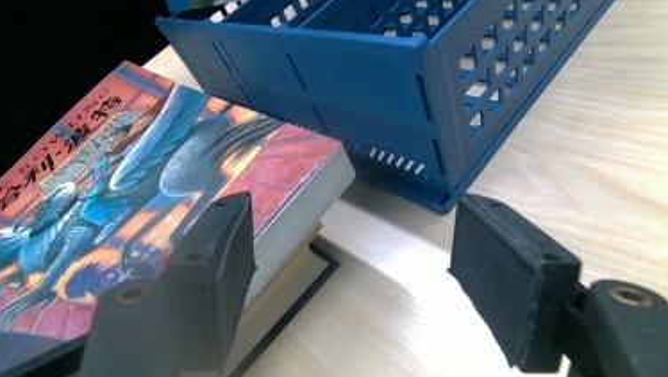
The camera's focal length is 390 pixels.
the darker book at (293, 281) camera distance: 0.208m.
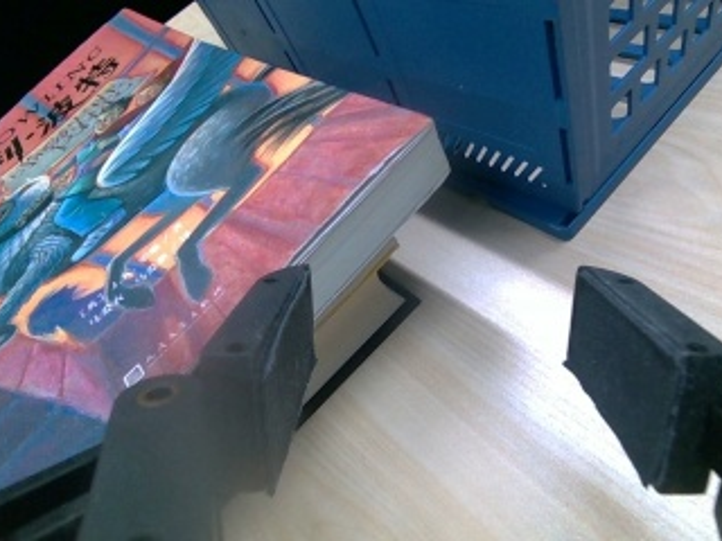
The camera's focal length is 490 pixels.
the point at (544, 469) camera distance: 0.136m.
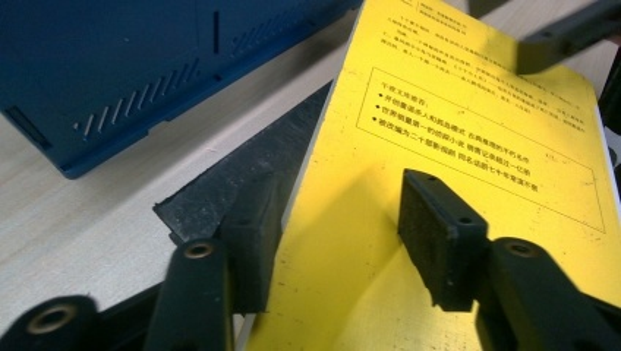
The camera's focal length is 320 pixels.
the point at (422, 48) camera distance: 0.150m.
